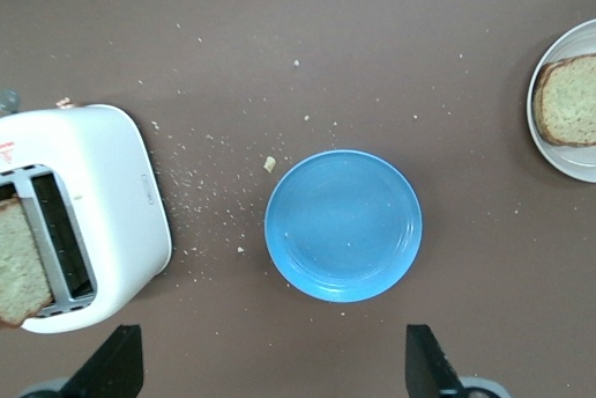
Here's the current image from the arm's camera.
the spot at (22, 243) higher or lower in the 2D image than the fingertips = Higher.
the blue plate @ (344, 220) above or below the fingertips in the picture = Above.
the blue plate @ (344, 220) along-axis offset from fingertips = 411 mm.
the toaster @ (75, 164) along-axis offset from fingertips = 261 mm.
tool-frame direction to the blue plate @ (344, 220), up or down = Down.
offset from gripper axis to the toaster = 207 mm to the left and 39 mm up.
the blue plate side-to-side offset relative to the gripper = 62 mm to the right.
